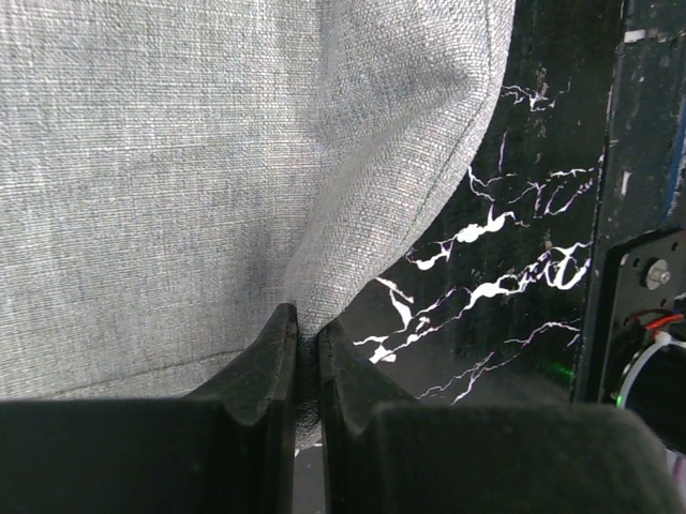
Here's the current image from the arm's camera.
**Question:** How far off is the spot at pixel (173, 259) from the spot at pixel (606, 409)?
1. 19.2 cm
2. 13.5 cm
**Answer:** 2

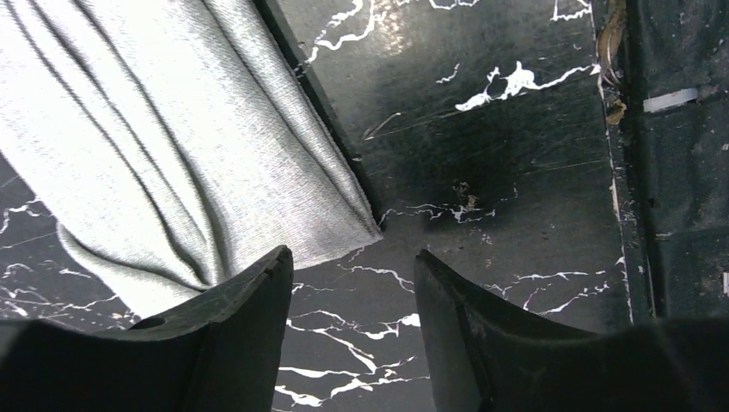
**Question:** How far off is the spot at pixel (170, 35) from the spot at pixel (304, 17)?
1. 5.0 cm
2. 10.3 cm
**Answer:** 1

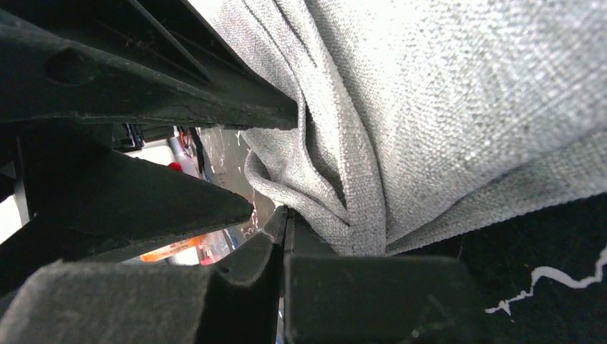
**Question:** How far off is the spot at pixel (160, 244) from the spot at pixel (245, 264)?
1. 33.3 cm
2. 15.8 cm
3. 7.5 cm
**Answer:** 3

